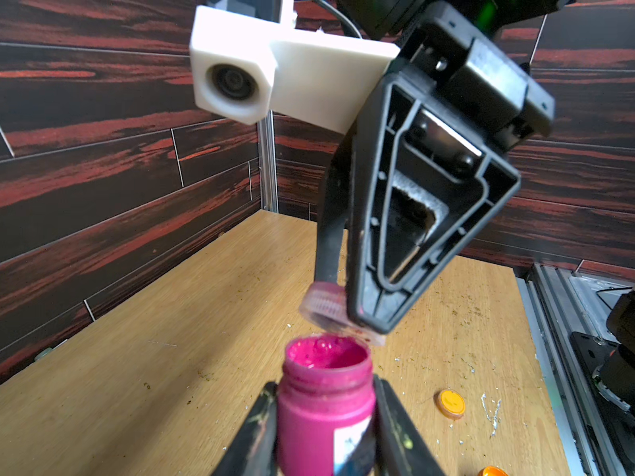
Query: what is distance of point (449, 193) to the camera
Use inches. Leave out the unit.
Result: 4.3
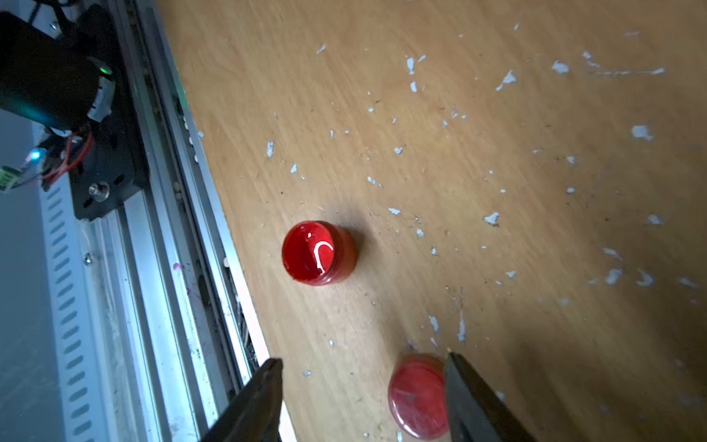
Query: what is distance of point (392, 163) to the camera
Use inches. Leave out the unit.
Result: 6.6
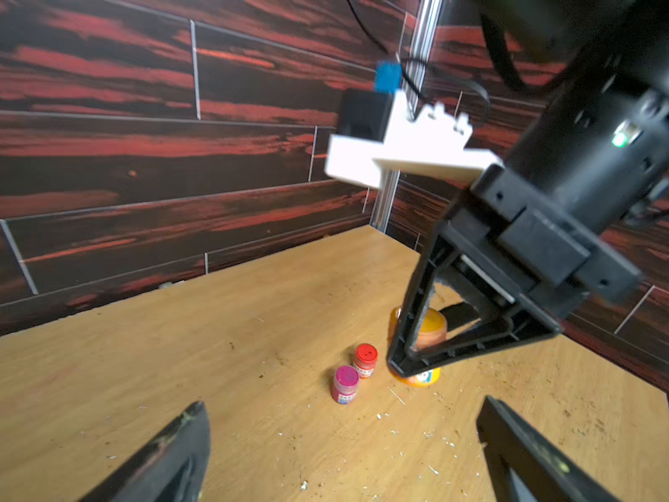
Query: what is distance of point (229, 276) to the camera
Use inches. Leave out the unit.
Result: 21.4
